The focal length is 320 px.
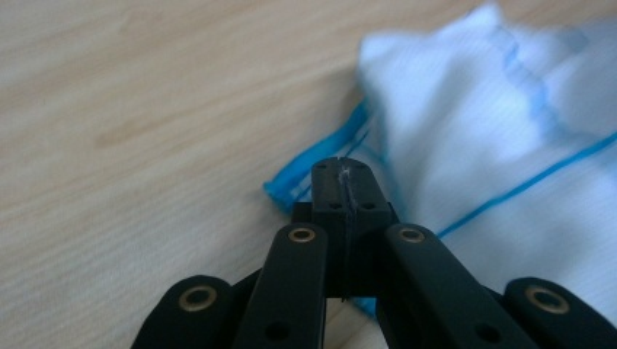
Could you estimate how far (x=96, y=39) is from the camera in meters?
0.148

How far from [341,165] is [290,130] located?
0.132 ft

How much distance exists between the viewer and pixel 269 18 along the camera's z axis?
0.160 m

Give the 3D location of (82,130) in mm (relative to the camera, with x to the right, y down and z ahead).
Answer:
(-91, -18, 126)

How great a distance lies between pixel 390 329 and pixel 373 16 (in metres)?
0.150

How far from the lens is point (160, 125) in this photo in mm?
128

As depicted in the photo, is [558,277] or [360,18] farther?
[360,18]

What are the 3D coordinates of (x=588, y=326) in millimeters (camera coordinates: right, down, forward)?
(45, 25, 51)

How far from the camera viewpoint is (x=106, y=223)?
109 millimetres

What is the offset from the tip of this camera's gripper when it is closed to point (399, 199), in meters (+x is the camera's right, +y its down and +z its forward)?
(0.020, 0.001, -0.011)

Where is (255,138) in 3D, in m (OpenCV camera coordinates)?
(-0.021, -0.014, 0.127)

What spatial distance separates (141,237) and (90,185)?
30mm

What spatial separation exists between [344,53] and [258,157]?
0.226 feet

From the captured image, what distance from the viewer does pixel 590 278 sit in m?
0.089

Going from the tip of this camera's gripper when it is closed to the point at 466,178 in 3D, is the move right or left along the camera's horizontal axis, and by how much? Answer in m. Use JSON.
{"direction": "right", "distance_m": 0.040}

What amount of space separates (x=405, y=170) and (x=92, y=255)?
0.352 feet

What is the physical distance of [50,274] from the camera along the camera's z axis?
0.101m

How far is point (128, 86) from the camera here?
0.447 feet

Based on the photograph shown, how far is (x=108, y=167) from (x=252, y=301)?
0.315 ft

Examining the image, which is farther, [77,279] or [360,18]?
[360,18]

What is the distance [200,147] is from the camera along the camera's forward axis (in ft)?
0.408

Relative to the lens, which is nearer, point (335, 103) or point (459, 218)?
point (459, 218)

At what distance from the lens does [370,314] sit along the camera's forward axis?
98 mm

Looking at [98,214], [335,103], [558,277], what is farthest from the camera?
[335,103]

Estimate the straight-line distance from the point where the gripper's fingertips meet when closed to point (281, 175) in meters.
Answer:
0.021

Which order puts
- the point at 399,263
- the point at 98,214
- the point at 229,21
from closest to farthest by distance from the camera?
the point at 399,263 → the point at 98,214 → the point at 229,21

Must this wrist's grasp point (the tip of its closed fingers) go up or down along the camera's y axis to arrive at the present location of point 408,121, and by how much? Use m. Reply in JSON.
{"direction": "up", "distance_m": 0.026}
